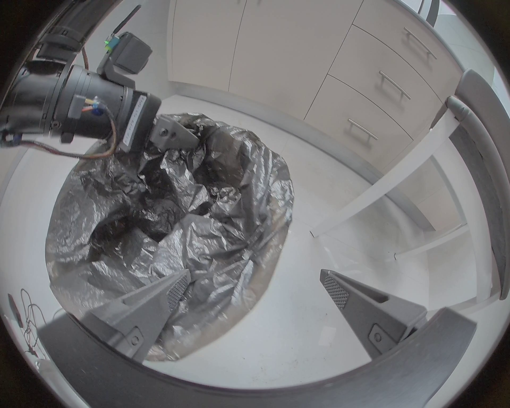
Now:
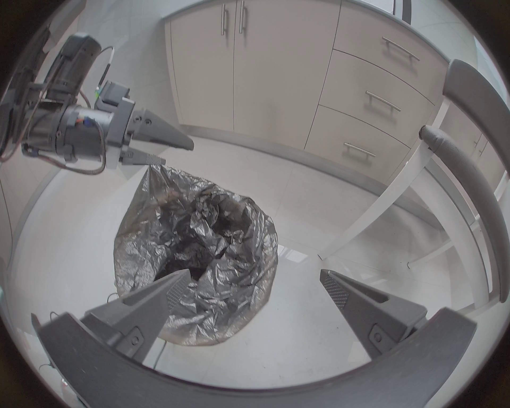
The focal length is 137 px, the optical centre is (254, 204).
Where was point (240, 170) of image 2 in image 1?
hidden
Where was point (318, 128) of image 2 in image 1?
[323, 99]
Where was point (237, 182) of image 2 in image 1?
hidden
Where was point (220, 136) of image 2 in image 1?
[213, 97]
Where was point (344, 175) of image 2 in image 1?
[340, 156]
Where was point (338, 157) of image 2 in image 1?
[339, 134]
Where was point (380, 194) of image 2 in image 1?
[374, 181]
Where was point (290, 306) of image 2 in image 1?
[278, 287]
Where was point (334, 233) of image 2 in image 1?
[328, 211]
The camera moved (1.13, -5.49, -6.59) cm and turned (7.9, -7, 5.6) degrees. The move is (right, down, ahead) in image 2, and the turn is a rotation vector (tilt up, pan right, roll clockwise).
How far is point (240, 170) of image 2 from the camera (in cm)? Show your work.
In image 1: hidden, so can't triangulate
Depth ≈ 65.6 cm
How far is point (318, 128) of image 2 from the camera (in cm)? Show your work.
In image 1: (323, 99)
Lens distortion: too large to triangulate
Depth ≈ 50.6 cm
